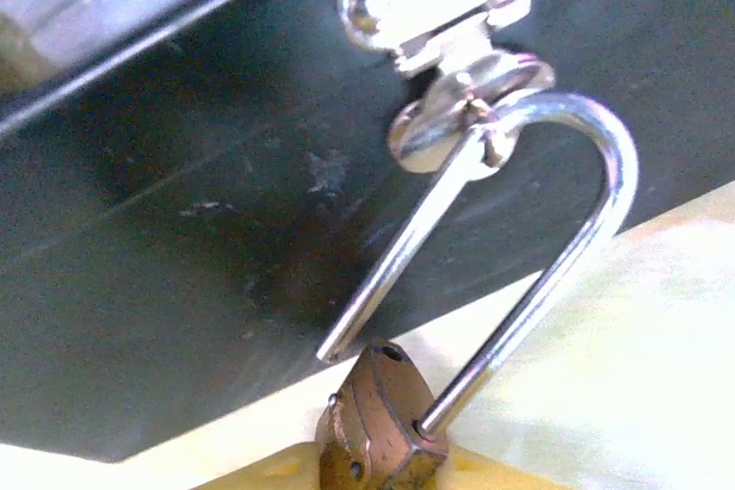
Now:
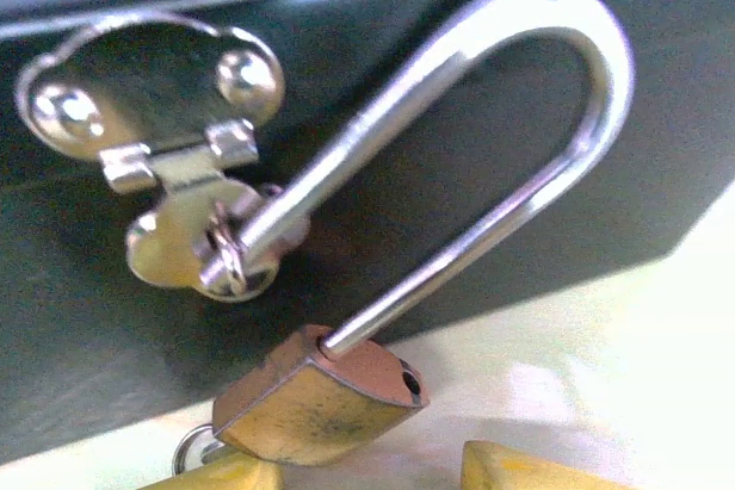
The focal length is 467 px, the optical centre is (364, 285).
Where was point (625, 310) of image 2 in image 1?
out of view
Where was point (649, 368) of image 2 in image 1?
out of view
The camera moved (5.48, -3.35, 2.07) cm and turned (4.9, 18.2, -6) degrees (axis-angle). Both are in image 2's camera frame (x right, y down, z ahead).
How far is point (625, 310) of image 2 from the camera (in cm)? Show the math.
Same point in image 1: out of view, so can't triangulate
Depth by eye ≈ 11.9 cm
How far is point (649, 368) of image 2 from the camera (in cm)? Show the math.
Same point in image 1: out of view, so can't triangulate
Depth by eye ≈ 11.1 cm
